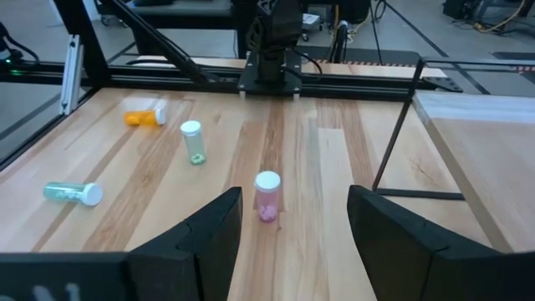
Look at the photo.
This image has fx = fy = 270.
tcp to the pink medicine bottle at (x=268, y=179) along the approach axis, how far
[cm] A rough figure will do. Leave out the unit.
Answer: 16
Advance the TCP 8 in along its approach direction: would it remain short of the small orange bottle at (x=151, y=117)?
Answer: yes
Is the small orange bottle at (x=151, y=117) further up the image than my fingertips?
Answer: yes
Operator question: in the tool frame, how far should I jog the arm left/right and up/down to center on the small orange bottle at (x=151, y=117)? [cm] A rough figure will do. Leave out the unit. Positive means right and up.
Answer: [-22, -5]
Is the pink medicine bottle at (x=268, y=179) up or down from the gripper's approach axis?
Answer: down
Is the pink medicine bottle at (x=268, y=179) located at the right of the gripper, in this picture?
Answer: no
